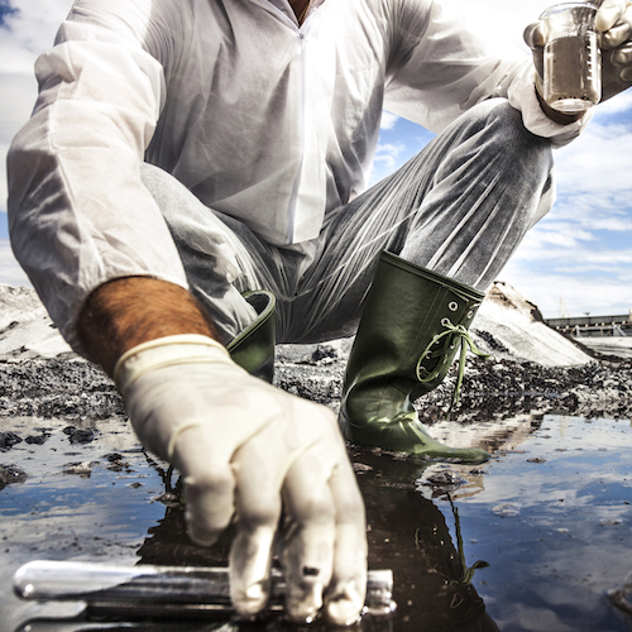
What's the depth to the boot lacing? Depth: 106.3 centimeters.
Depth estimate for the white latex glove @ (254,474), please. Roughly 55.0 centimeters.
Which one is closer up, the point at (345,501) or the green rubber boot @ (407,358)? The point at (345,501) is the nearer one.
How far does the point at (240,397) lie from the point of view of this shot? Maybe 56.9 centimeters.
What depth does the camera see the point at (291,420) at? It's about 56.9 centimeters away.
Estimate the distance from the camera to the point at (176,377). The camera is 59.0 centimeters from the point at (176,377).
